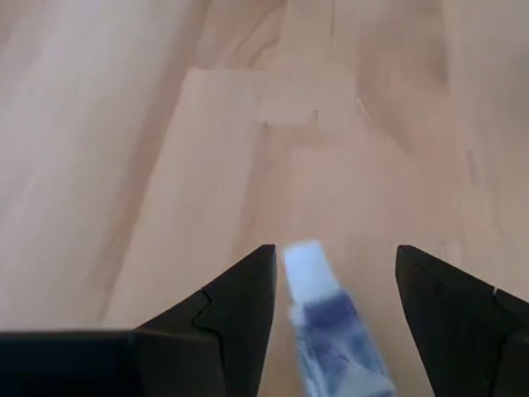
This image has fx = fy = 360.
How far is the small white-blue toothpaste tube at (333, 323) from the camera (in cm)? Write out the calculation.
Actual span ~ 2.2 cm
Opposite edges: (297, 339), (357, 314)
Span in pixels = sqrt((357 - 297)**2 + (339 - 314)**2) = 65 px
Distance from the camera = focal length * actual span / span in pixels = 360 * 2.2 / 65 = 12.2 cm
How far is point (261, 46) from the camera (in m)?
0.203
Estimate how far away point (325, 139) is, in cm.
17.4
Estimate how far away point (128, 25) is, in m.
0.214
